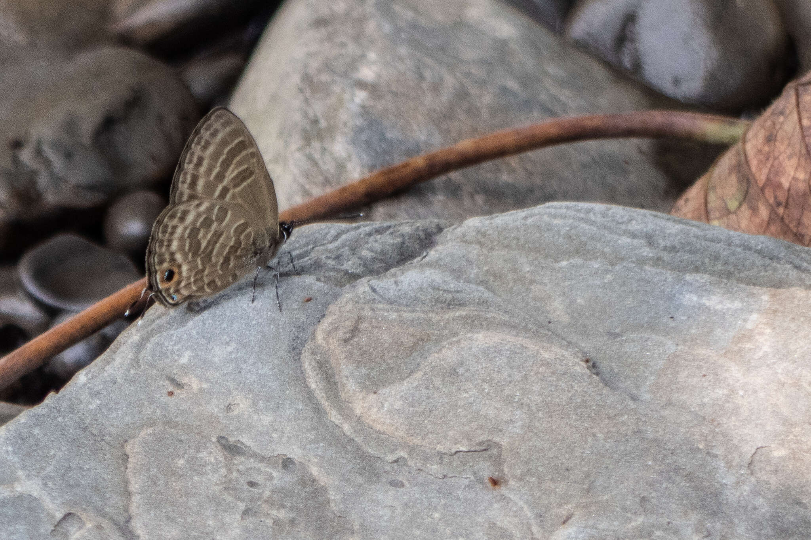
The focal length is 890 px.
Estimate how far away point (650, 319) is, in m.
0.080
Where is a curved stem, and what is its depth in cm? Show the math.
Pixel: (521, 143)
Edges: (291, 208), (745, 120)
Span in pixels = sqrt((745 - 291)**2 + (208 - 120)**2) = 462 px
Actual span ~ 5.9 cm
Depth = focal length * actual span / span in pixels = 890 * 5.9 / 462 = 11.4 cm
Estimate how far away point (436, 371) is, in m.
0.078
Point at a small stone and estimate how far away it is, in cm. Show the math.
Pixel: (74, 273)
Edges: (19, 271), (140, 274)
Span in pixels = sqrt((140 - 19)**2 + (274 - 271)**2) = 121 px
Actual span ~ 1.8 cm
Depth = focal length * actual span / span in pixels = 890 * 1.8 / 121 = 13.2 cm
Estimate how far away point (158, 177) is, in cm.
14.2
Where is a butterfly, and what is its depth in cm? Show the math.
Pixel: (214, 214)
Edges: (188, 300), (242, 121)
Span in pixels = sqrt((242 - 188)**2 + (300 - 121)**2) = 187 px
Actual span ~ 1.7 cm
Depth = focal length * actual span / span in pixels = 890 * 1.7 / 187 = 8.1 cm
